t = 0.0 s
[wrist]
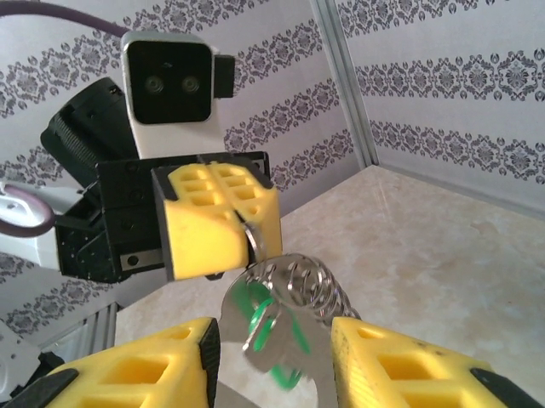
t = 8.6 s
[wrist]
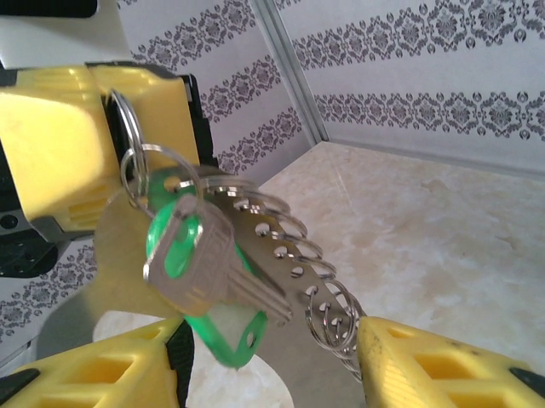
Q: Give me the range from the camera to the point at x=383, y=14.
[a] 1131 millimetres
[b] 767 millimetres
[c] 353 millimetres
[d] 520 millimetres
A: [d] 520 millimetres
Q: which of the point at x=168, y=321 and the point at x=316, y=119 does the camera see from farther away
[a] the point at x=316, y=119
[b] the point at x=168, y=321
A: [a] the point at x=316, y=119
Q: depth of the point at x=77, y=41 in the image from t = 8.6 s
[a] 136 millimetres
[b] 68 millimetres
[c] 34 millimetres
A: [a] 136 millimetres
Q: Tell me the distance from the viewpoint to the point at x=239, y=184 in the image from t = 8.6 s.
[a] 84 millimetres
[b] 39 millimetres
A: [a] 84 millimetres
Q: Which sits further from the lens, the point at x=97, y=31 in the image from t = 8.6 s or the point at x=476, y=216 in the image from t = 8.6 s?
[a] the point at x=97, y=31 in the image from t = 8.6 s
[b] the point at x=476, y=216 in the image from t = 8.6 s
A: [b] the point at x=476, y=216 in the image from t = 8.6 s
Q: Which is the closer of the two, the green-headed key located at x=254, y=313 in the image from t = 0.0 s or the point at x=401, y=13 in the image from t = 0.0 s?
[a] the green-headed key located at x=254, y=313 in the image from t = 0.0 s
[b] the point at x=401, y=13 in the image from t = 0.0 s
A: [a] the green-headed key located at x=254, y=313 in the image from t = 0.0 s
